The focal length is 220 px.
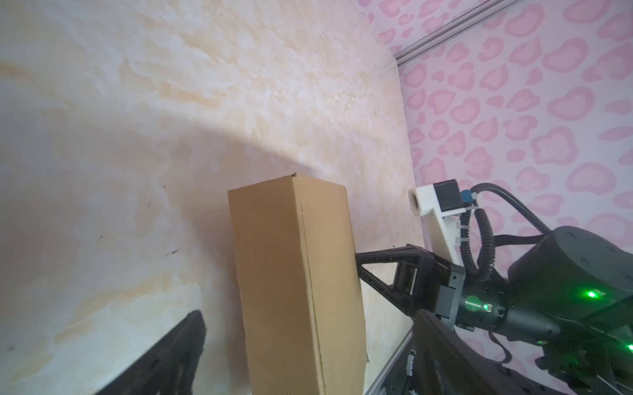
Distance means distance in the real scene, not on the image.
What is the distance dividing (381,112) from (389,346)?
18.85 inches

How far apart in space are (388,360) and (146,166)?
45.5cm

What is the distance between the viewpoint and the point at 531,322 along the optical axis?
21.4cm

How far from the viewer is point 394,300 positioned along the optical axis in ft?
0.808

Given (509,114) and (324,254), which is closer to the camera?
(324,254)

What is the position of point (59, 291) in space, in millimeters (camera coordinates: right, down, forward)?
(-137, 49, 122)

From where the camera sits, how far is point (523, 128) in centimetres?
57.5

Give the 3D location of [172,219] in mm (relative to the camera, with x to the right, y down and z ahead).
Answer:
(-103, 16, 169)

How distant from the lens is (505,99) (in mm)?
597

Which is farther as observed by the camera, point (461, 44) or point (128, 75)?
point (461, 44)

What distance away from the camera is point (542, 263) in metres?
0.192

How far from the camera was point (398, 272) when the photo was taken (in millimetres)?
264

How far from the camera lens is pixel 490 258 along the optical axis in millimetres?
214

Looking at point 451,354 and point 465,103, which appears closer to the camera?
point 451,354

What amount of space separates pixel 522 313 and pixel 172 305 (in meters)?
0.314

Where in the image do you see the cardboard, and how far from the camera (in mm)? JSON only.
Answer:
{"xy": [274, 273], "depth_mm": 130}

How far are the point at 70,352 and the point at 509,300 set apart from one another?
34.7 centimetres

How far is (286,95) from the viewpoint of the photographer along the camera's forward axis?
289 mm
